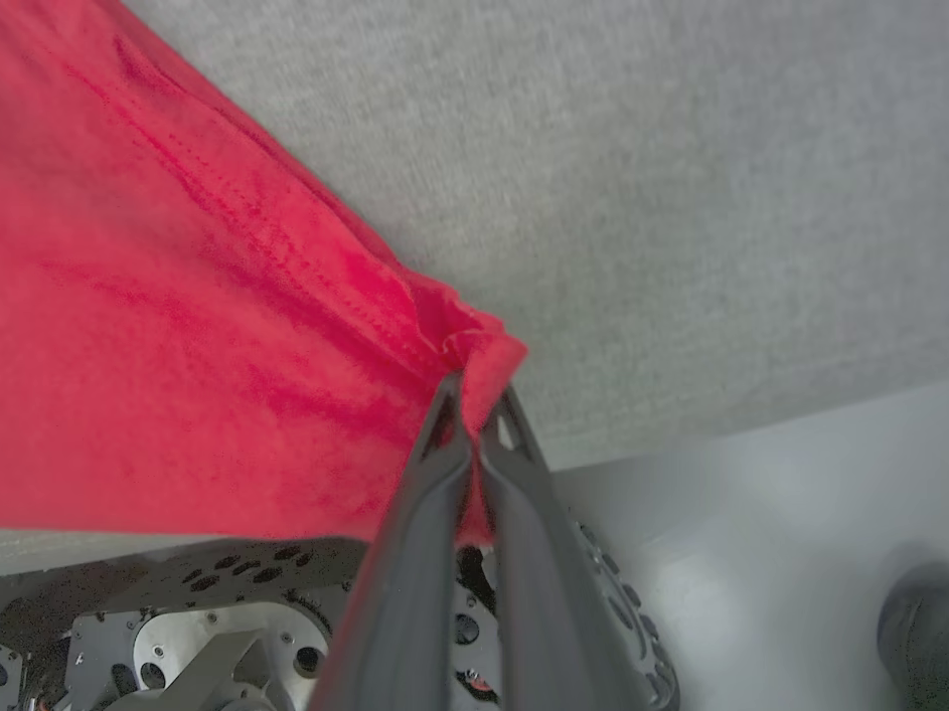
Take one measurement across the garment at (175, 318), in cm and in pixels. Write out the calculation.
Actual span ≈ 12.9 cm
Endpoints: (175, 55), (175, 531)
Span in pixels = 531 − 55 = 476 px
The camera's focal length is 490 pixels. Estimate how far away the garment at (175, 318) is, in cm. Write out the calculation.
Distance = focal length × actual span ÷ span in pixels = 490 × 12.9 ÷ 476 = 13.3 cm
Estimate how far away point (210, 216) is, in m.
0.13
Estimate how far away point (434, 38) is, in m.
0.11
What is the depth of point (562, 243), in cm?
11.8
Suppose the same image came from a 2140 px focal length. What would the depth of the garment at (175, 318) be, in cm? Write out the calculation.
Distance = focal length × actual span ÷ span in pixels = 2140 × 12.9 ÷ 476 = 58.0 cm
